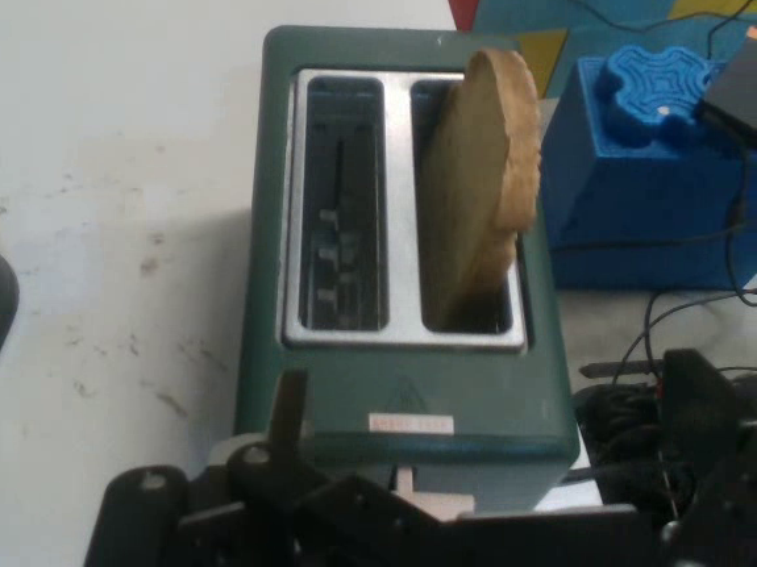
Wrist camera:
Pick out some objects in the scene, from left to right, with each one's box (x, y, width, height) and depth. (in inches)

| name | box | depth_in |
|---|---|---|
| green toaster | [236, 26, 343, 486] | 11.3 |
| bread slice | [417, 49, 123, 281] | 12.5 |
| blue plastic block | [541, 46, 216, 243] | 34.0 |
| blue plastic block | [545, 17, 207, 80] | 46.7 |

